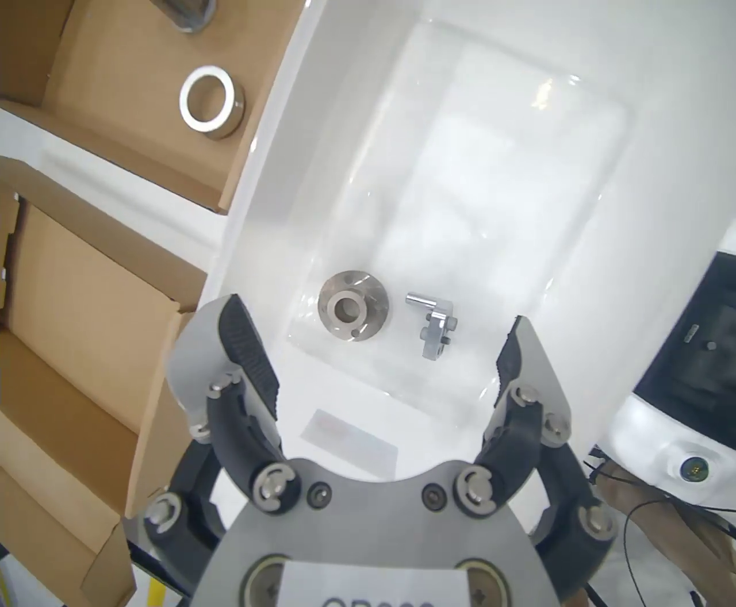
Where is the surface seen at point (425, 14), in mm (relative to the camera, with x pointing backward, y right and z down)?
(-177, 41, -201)

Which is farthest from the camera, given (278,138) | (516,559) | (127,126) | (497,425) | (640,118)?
(127,126)

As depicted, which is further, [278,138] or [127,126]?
[127,126]

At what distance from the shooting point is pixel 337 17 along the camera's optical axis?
130 mm

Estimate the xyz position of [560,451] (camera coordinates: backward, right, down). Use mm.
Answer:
(-78, 58, 44)

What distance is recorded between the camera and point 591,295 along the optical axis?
19.0 cm

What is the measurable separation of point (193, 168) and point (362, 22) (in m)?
0.165

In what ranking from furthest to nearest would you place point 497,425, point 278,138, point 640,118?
point 640,118
point 278,138
point 497,425

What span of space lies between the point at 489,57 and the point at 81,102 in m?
0.354

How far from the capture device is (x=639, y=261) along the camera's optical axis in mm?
180

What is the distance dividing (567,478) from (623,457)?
62.3 centimetres

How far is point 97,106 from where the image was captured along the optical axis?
0.743 ft

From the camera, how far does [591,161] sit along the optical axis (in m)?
0.176

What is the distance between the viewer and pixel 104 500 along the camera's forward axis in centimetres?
21.9

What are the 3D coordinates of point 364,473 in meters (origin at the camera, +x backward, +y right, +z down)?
(-0.246, -0.001, 0.154)

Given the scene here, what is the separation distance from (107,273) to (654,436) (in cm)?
82.9

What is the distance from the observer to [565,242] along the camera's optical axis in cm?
18.8

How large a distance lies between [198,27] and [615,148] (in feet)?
1.065

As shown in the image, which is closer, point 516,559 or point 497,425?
point 516,559

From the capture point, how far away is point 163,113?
0.218 meters

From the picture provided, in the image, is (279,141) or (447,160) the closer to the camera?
(279,141)

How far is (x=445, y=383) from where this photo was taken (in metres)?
0.221

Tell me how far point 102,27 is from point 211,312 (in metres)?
0.331
